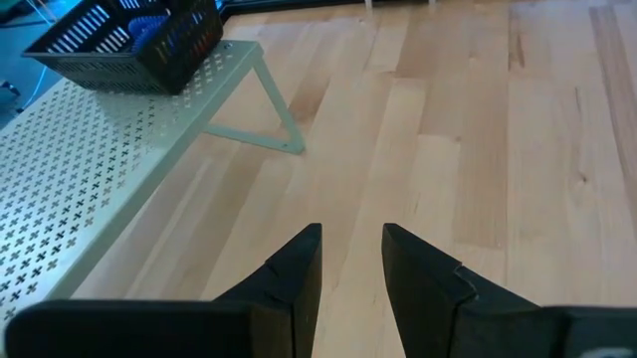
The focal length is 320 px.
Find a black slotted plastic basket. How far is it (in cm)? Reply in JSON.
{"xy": [90, 33], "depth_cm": 31.9}
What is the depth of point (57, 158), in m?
0.27
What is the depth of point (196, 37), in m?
0.28
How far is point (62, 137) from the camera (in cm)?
28.8
